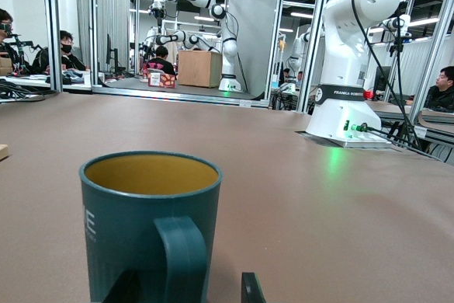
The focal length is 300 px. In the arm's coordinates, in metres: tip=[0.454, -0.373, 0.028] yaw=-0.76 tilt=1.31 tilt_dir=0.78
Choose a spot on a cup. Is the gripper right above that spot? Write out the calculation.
Cup: at (151, 201)
Going straight down, the gripper lands at: (189, 285)
Error right in the image ≈ -0.019 m
Error up in the image ≈ -0.011 m (measured in the arm's xy plane; from this camera angle, the point appears above the landing spot)
Image right, in the arm's axes = (cos(yaw), sin(yaw)) = (cos(-0.76), sin(-0.76)) = (0.725, -0.689)
Image up, in the arm's axes = (-sin(yaw), cos(yaw)) = (0.689, 0.725)
Move = error right × image right + error up × image up = -0.019 × (0.725, -0.689) + (-0.011) × (0.689, 0.725) = (-0.021, 0.005) m
Target = tip + move = (0.454, -0.373) + (-0.021, 0.005) = (0.433, -0.368) m
Length of the move = √((-0.021)² + 0.005²) = 0.022 m
Lined up (within 0.02 m)? 0.022 ≥ 0.02, so no
